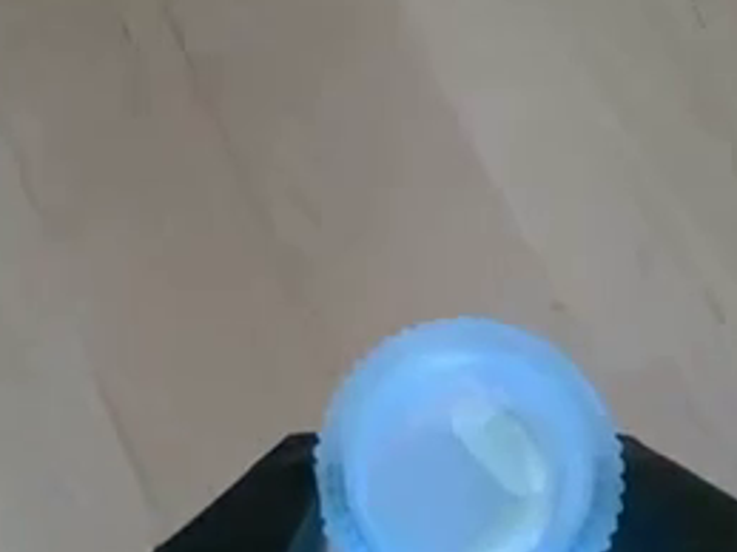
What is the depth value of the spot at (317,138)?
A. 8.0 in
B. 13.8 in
A
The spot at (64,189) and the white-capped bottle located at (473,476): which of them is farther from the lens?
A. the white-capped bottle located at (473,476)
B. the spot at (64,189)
B
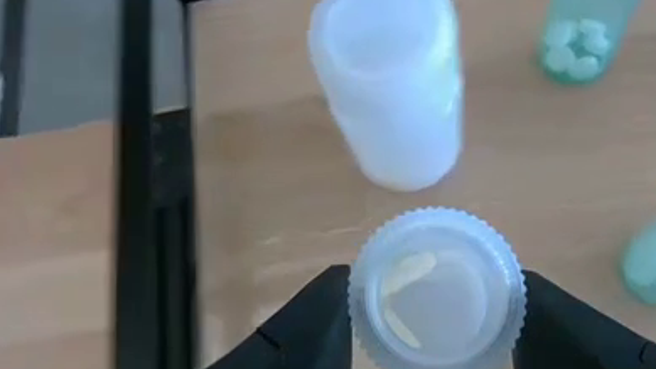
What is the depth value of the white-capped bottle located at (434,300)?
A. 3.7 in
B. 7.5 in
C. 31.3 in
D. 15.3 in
A
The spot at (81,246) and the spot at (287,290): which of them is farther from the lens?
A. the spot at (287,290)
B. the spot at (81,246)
B
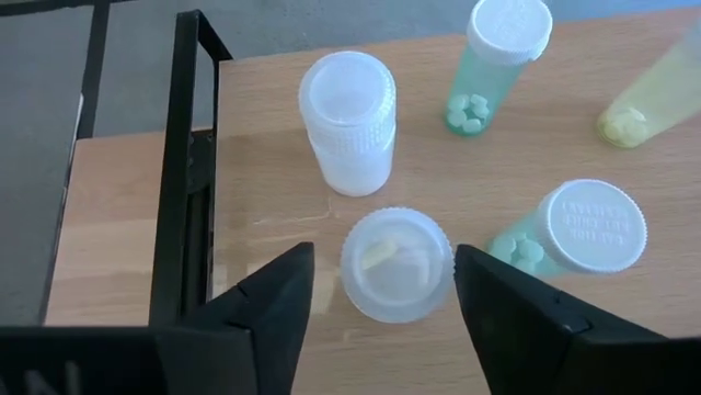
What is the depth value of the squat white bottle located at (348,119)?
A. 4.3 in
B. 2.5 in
A
